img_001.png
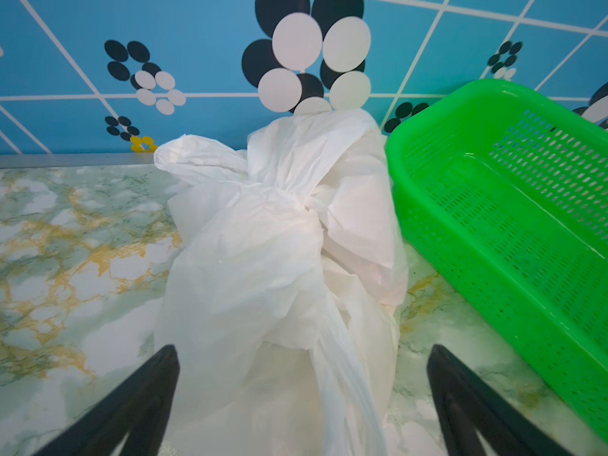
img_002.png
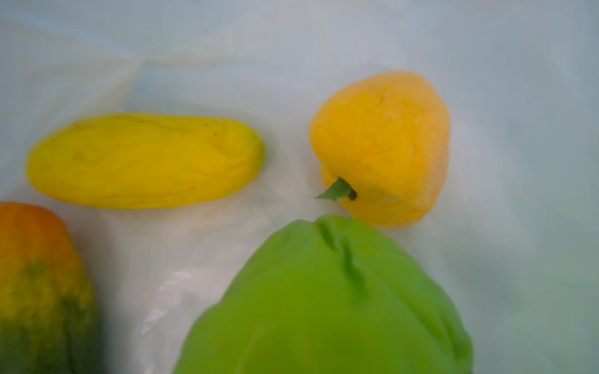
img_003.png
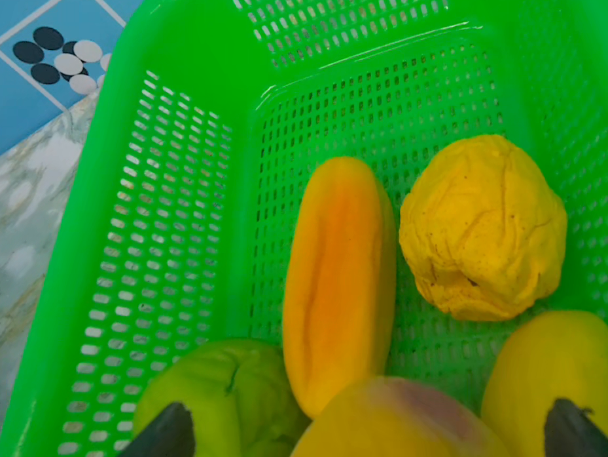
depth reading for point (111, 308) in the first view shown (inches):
9.7
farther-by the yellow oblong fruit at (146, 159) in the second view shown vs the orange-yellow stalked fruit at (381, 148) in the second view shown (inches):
1.2
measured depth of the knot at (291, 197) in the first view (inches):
6.3
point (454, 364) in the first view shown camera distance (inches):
3.1
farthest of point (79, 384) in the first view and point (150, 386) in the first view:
point (79, 384) in the first view
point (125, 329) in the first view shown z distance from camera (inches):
9.4
